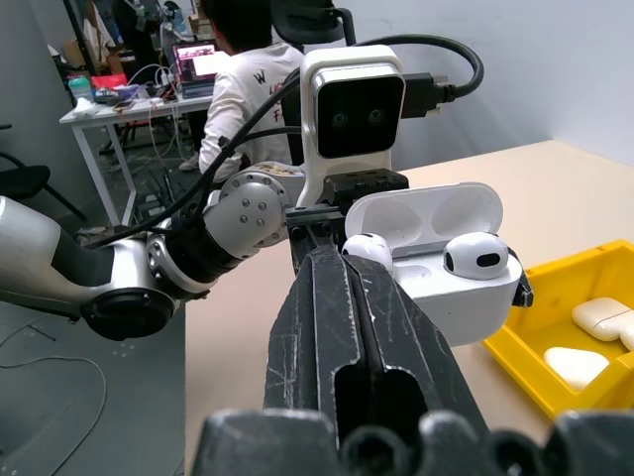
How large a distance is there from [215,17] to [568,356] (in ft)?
3.462

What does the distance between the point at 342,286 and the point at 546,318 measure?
1.157 feet

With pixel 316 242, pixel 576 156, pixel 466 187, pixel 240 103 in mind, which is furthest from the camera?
pixel 240 103

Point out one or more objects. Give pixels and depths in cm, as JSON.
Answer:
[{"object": "person", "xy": [248, 89], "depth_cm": 97.4}]

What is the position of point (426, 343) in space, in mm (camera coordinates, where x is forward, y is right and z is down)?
(64, 19, 17)

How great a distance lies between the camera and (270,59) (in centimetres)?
100.1

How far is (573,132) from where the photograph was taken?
0.760m

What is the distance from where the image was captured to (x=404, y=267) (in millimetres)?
120

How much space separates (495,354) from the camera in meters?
0.327

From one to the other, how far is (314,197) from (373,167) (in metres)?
0.034

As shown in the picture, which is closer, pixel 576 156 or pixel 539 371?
pixel 539 371

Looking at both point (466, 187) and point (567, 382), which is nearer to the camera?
point (466, 187)

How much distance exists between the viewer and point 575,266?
1.111 ft

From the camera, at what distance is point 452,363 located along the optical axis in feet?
0.206

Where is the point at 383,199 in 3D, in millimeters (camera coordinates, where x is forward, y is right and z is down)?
(121, 22, -12)

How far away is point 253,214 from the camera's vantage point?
0.262 m

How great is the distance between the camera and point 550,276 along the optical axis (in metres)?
0.332
